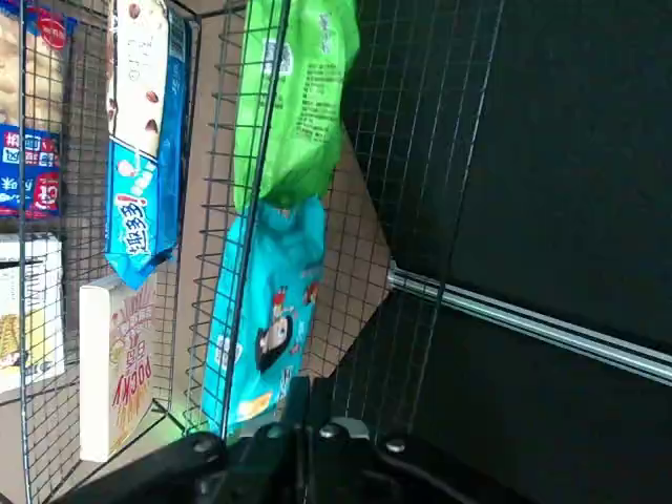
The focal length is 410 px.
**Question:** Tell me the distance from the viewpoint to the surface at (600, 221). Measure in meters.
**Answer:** Around 0.622 meters

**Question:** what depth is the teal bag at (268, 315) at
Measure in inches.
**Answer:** Around 7.9 inches

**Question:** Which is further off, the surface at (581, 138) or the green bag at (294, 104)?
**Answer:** The surface at (581, 138)

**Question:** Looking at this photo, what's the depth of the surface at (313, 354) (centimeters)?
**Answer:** Around 87.8 centimeters

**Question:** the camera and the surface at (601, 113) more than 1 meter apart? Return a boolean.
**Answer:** False

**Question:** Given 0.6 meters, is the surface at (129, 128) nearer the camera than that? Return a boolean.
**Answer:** True

